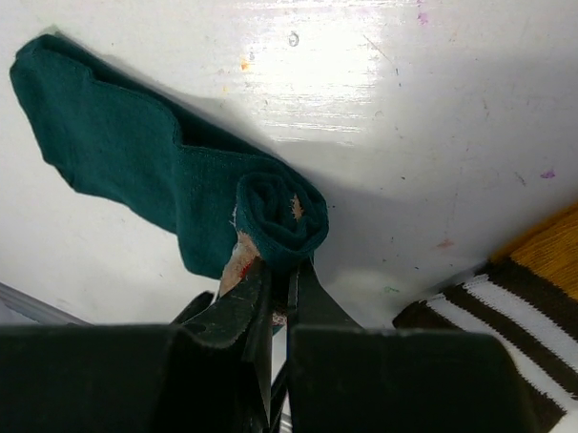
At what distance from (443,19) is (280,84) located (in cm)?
5.2

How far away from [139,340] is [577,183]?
0.372 feet

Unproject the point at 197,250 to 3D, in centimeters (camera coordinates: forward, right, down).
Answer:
(18.2, -4.4, 1.6)

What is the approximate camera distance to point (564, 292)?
114 millimetres

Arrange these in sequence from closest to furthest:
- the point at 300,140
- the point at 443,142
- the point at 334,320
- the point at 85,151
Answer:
the point at 334,320 < the point at 443,142 < the point at 300,140 < the point at 85,151

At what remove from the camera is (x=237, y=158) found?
14.0 centimetres

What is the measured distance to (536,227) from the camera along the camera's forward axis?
0.11 meters

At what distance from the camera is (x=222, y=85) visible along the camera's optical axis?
0.13 meters

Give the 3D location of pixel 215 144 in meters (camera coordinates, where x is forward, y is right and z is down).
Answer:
(0.149, -0.029, -0.029)

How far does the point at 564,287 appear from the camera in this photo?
0.371 feet

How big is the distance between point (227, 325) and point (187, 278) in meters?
0.18

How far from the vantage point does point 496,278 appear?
122 mm

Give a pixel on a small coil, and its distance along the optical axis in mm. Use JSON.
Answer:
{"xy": [283, 212], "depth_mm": 135}

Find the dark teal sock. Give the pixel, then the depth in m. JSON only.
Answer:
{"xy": [129, 147], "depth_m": 0.170}

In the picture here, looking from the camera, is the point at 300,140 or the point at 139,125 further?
the point at 139,125

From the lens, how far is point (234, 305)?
0.293 ft

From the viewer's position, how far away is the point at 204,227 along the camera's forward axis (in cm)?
16.8

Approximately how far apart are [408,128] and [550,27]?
41 millimetres

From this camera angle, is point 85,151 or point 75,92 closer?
point 75,92
